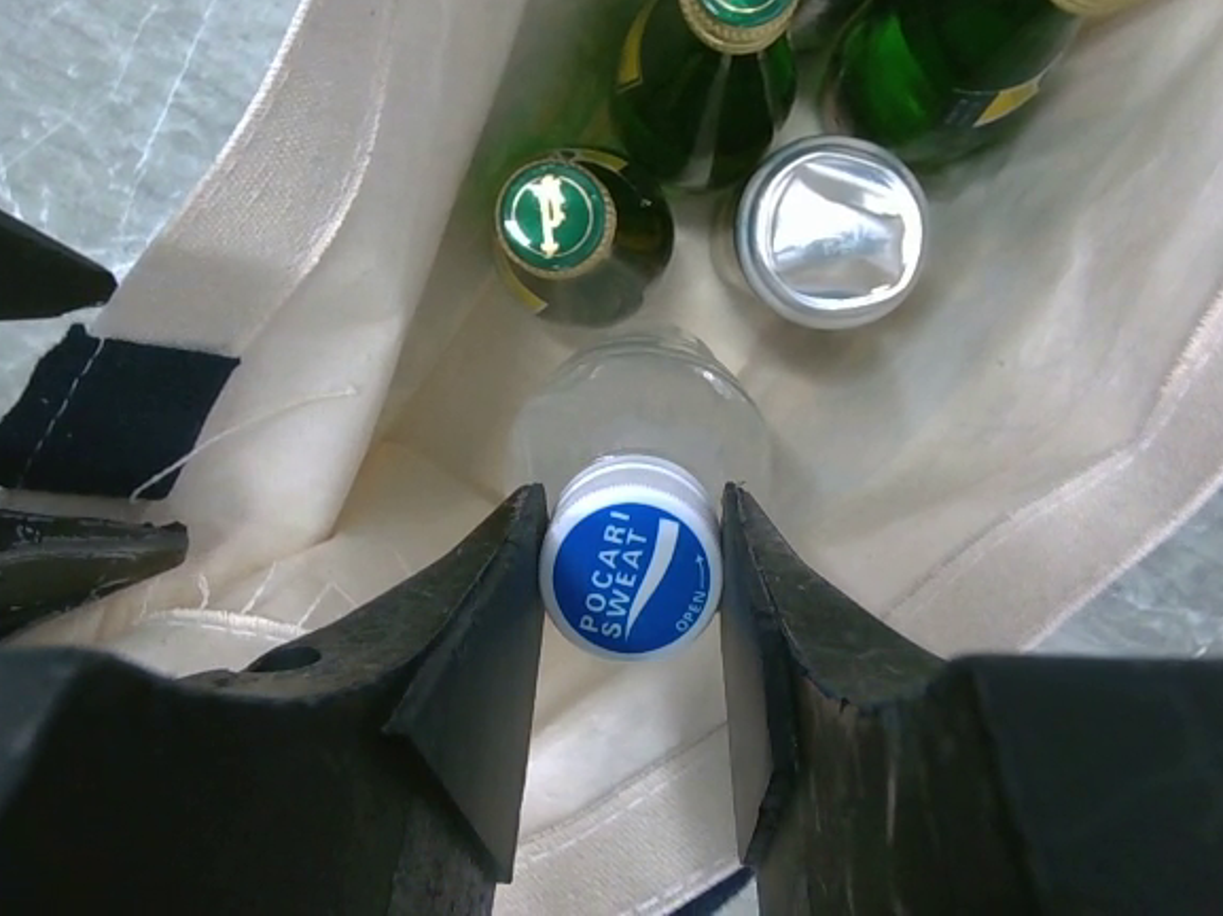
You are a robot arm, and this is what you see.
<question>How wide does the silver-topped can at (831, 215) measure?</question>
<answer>It's about 0.05m across.</answer>
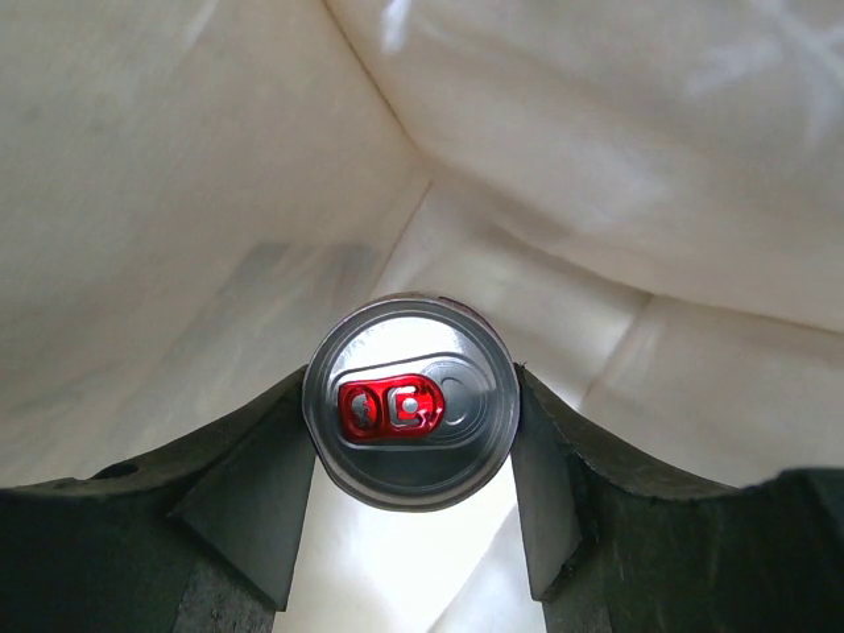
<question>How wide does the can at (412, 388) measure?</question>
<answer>It's about 0.05m across.</answer>
